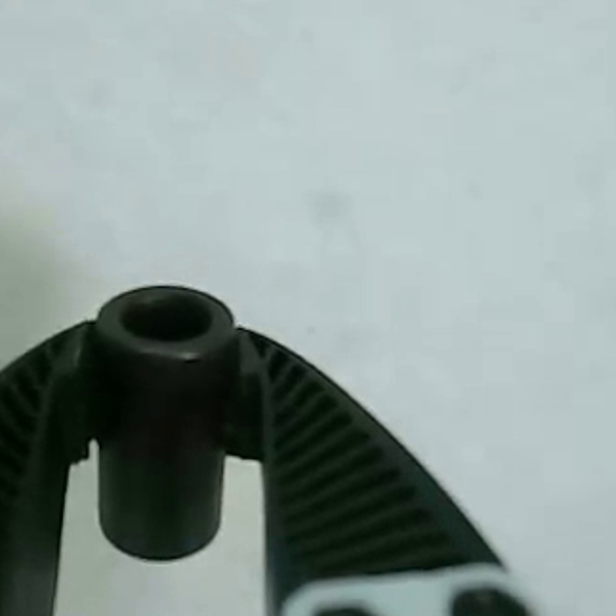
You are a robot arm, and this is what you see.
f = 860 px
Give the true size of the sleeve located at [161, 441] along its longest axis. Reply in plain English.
Estimated 40 mm.

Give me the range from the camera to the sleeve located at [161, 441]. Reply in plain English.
Roughly 116 mm from the viewpoint.

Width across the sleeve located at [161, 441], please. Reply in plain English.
Maybe 21 mm.

